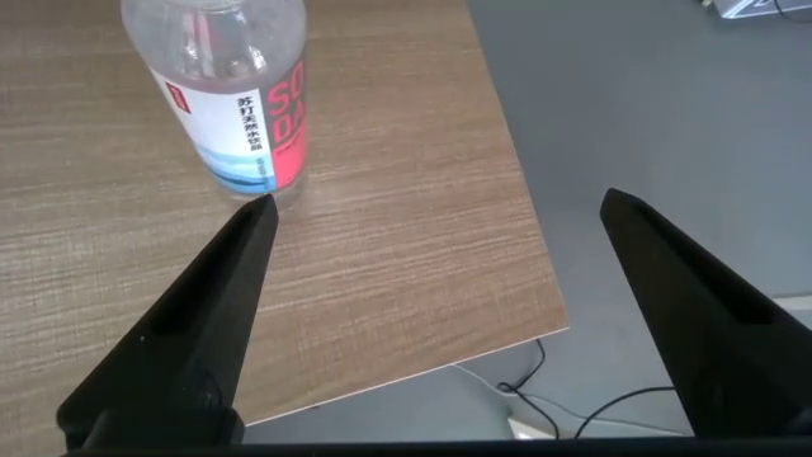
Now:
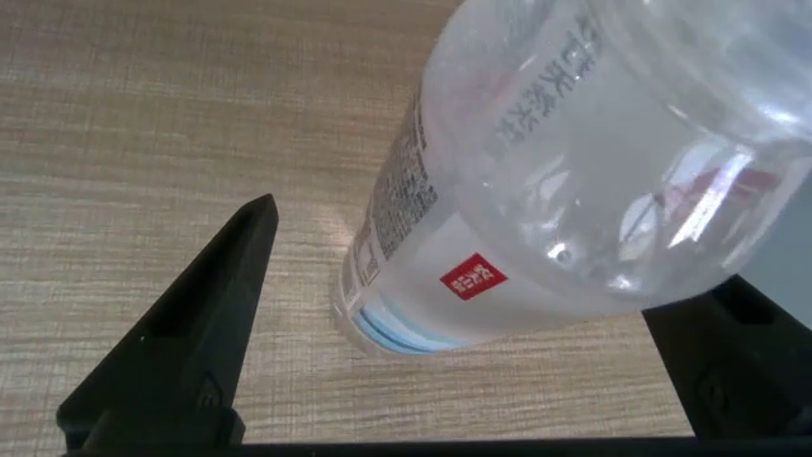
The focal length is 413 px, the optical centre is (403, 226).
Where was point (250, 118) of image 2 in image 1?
[132, 62]
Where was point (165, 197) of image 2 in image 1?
[79, 130]
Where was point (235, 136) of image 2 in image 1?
[123, 78]
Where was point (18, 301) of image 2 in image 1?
out of view
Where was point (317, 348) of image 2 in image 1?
[212, 215]
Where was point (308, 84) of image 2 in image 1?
hidden
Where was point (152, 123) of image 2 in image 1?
[56, 77]
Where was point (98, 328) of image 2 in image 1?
[53, 221]
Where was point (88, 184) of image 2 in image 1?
[18, 128]
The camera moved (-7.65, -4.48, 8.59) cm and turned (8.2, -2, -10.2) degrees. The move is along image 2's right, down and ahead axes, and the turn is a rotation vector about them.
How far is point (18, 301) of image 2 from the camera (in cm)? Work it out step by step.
In image 1: out of view, so can't triangulate
Depth: about 15.8 cm
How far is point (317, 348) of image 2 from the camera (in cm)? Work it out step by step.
In image 1: (212, 215)
Lens distortion: small
With the camera's turn undone = (212, 215) rotated by (-8.2, 2, 10.2) degrees = (229, 242)
Shift in y = 242 - 348 = -106 px
Pixels from centre = 242 - 226 = 16 px
Depth = (focal length * move down - pixels from centre * move ahead) / shift = (413 * (-4.48) - 16 * 8.59) / (-106) = (-1850.24 - 137.44) / (-106) = -1987.68 / (-106) = 18.8 cm
